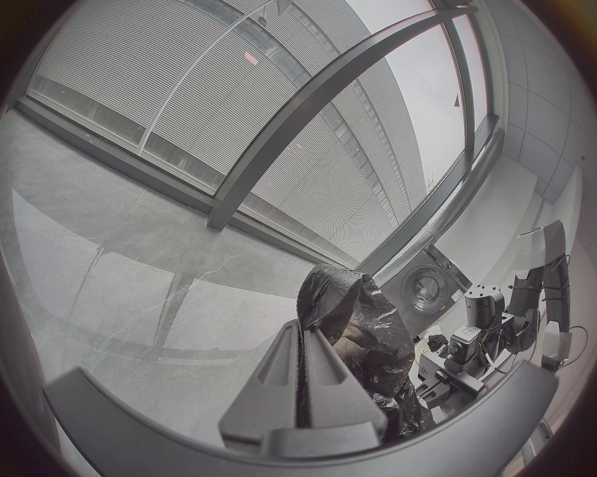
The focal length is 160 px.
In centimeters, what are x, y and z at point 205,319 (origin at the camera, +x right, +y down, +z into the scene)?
(-20.6, 17.7, 30.1)

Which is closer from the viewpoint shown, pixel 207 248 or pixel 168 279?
pixel 168 279

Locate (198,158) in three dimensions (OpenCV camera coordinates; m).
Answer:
(-0.387, -0.310, 0.519)

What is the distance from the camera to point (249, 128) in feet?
1.733

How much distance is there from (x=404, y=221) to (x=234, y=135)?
5.056 feet

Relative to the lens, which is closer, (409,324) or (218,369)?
(218,369)

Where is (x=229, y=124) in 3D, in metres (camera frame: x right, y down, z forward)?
(-0.256, -0.424, 0.489)

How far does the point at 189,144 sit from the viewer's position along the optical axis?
47.3 centimetres

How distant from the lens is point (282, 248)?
0.889 meters

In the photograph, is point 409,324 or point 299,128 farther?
point 409,324

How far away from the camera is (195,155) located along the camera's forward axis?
0.509m

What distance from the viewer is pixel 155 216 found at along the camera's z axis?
0.387m

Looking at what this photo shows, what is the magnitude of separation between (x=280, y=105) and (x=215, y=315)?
2.370ft

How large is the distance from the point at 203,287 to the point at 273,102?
66.5 centimetres

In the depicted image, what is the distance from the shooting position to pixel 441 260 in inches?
46.81

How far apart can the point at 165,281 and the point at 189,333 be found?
0.419ft

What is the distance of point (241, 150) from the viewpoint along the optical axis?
571 mm

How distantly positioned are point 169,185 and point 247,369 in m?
0.632

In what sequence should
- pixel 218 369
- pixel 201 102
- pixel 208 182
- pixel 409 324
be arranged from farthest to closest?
pixel 409 324, pixel 208 182, pixel 201 102, pixel 218 369

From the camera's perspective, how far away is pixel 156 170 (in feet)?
1.515

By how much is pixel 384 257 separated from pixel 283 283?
120.3cm

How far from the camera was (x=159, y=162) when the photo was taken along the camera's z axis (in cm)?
45.8

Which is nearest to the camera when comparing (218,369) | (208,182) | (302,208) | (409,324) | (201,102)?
(218,369)
